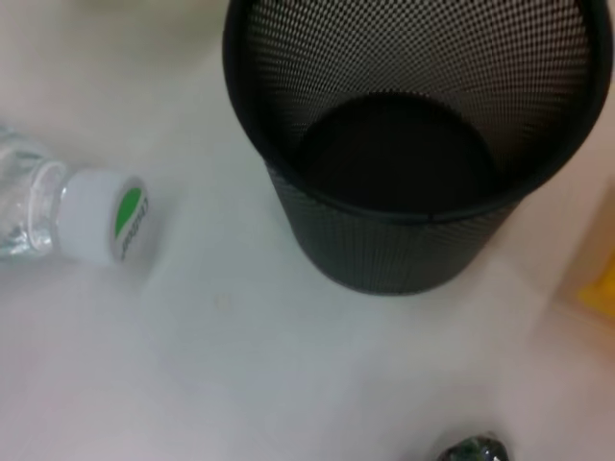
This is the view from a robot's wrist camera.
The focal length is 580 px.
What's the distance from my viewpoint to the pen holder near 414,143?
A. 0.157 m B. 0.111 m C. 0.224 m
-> C.
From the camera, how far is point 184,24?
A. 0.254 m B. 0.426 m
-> A.
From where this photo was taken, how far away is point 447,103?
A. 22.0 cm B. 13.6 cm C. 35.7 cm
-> A.
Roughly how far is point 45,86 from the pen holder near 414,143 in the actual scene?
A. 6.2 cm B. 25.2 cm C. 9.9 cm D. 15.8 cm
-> D.
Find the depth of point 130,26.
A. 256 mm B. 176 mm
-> A.
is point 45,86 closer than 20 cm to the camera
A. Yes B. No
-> B.
